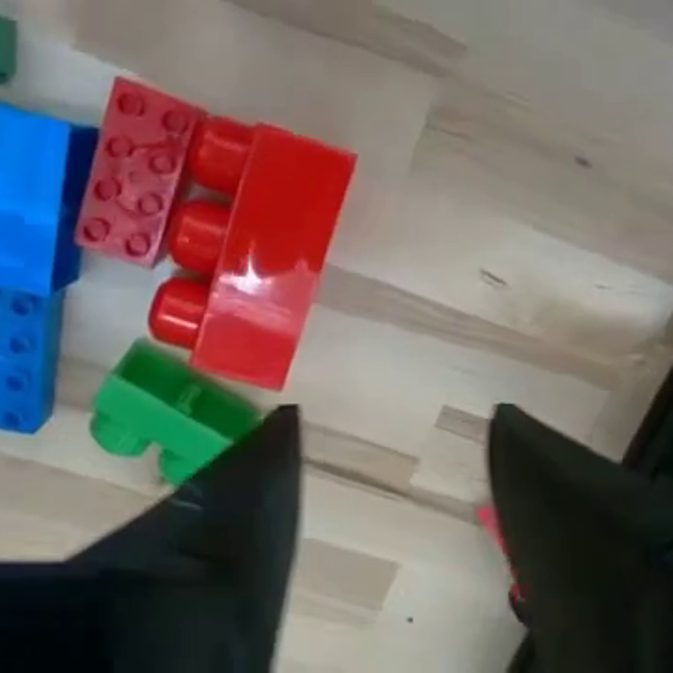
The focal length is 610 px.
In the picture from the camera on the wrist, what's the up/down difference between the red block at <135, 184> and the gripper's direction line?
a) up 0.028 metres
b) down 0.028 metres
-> a
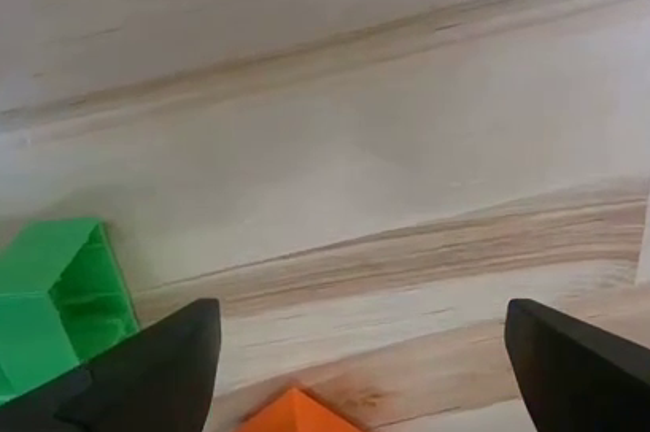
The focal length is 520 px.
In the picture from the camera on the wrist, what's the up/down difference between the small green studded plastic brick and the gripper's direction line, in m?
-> Up 0.002 metres.
